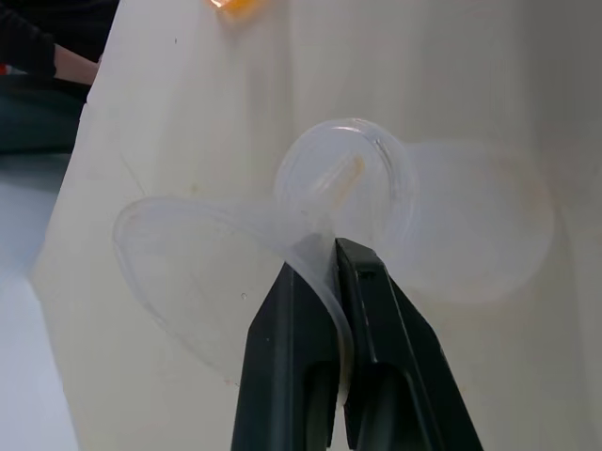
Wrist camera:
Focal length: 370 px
**Guess how far the point at (x=307, y=43) is from the lens. [inches] No need to be exact.**
about 12 inches

**Depth comparison between the point at (x=290, y=51) and the point at (x=378, y=298): which is farther?**
the point at (x=290, y=51)

**Say how far the point at (x=290, y=51) is from the point at (x=251, y=335). [inches] No need to be exact.**
about 12 inches

**The point at (x=37, y=285) farther than the point at (x=389, y=302) by (inches)? No need to be exact.**
about 30 inches

**Is the point at (x=251, y=335) farther from the camera than the point at (x=555, y=241), or is it the other way around?**
the point at (x=555, y=241)

**Estimate, in the real 3D scene, the distance from the point at (x=389, y=302) to the point at (x=37, y=285). [inches] No need to be exact.**
about 39 inches

**Determine the distance from the point at (x=307, y=43) to the point at (x=555, y=241). [inches] No need to be exact.**
about 9 inches

